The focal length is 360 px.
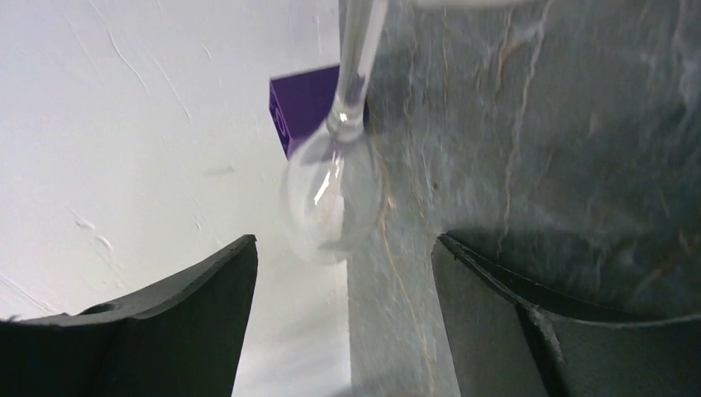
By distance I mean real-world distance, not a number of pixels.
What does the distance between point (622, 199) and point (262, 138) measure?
0.698 feet

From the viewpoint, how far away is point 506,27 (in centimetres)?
8.7

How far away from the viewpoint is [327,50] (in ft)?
0.73

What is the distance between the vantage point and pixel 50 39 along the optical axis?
0.16m

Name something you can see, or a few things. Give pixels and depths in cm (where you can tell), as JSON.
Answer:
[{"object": "purple block", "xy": [302, 103], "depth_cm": 17.5}, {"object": "clear wine glass", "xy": [331, 194]}]

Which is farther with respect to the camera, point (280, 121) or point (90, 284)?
point (90, 284)

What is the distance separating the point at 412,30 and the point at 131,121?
6.59 inches

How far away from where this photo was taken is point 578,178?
3.20 inches

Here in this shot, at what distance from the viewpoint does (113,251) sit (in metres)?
0.26

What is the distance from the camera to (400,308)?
0.23m

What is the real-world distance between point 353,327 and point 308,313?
6.9 cm

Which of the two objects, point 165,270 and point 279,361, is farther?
point 279,361

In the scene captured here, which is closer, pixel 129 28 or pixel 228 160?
pixel 129 28

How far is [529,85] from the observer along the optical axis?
8.6 centimetres

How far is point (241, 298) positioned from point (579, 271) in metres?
0.10

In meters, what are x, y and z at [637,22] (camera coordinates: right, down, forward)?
(0.050, -0.031, 0.061)

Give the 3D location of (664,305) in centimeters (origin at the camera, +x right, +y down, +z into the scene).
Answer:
(6.4, 2.2, 7.2)

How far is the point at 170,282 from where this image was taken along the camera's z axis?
0.310ft
